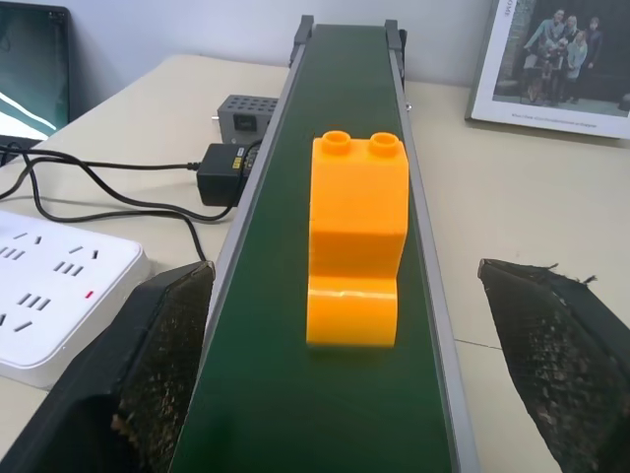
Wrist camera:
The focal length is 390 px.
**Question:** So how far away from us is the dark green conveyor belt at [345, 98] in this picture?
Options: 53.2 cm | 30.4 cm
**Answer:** 30.4 cm

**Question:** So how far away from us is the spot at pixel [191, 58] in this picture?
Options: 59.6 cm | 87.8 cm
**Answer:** 59.6 cm

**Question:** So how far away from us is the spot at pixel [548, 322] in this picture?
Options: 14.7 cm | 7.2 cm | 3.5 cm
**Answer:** 7.2 cm

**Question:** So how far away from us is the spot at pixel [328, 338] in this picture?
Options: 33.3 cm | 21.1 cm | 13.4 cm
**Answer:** 13.4 cm

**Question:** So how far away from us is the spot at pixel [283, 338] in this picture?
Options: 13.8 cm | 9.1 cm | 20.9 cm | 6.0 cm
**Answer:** 13.8 cm

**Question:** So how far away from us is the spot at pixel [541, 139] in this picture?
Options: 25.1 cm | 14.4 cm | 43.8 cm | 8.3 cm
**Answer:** 43.8 cm

